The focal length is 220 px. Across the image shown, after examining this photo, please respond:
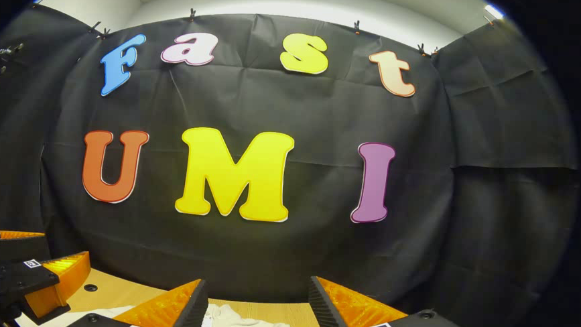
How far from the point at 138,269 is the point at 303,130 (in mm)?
835

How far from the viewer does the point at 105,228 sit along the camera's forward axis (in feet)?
1.756

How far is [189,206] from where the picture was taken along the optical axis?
0.610m

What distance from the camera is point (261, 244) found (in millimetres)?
638

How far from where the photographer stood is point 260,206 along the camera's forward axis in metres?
0.645

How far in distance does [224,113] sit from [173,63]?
0.337 metres

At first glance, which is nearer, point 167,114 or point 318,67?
point 167,114

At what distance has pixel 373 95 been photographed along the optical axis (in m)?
0.775

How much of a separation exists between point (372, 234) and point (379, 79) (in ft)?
2.297

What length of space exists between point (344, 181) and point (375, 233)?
25.5 cm

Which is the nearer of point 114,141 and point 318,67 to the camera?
point 114,141

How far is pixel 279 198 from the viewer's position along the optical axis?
2.155 ft

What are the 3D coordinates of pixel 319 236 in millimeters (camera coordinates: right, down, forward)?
(102, 272, 672)

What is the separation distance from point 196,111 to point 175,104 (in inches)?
3.42

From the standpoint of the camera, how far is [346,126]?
2.406 ft

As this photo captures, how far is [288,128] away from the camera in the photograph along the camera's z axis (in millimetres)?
699

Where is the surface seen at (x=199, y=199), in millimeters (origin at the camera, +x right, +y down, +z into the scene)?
(-283, 124, 618)

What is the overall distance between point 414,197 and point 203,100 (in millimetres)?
876

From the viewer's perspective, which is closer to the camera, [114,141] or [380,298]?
[114,141]

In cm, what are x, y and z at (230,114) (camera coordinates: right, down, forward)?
(-19.3, -18.6, 67.3)

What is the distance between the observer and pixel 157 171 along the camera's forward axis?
605 mm
